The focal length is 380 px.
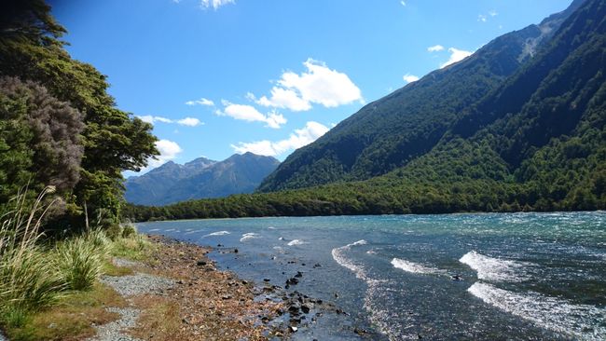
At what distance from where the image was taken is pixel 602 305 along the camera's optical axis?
18234 millimetres

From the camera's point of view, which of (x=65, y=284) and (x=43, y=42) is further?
(x=43, y=42)

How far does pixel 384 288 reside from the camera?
23.4m

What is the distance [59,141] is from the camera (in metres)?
20.0

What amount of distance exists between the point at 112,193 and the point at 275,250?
800 inches

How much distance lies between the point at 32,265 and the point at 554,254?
37.4 metres

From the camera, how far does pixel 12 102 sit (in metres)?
17.3

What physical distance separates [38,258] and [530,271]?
28530mm

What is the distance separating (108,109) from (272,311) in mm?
22377

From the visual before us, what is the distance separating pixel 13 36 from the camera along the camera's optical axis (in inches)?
915

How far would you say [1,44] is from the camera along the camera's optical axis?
2188 centimetres

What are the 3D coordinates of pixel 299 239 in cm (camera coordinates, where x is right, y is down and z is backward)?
(-51, 1077, -5875)

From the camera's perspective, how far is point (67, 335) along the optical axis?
11.1m

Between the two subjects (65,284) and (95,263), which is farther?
(95,263)

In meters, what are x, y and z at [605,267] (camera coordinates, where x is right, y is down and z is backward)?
(20.91, 6.73, -26.17)

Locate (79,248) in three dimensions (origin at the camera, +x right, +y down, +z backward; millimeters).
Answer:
(-8958, 3123, -15195)

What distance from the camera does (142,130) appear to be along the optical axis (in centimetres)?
3173

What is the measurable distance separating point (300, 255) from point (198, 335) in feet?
87.9

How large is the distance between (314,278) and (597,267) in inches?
776

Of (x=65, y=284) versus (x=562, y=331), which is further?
(x=562, y=331)

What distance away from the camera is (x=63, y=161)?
19891 millimetres

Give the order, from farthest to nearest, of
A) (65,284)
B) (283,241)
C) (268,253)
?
(283,241), (268,253), (65,284)

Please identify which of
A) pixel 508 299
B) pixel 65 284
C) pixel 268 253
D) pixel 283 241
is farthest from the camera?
pixel 283 241
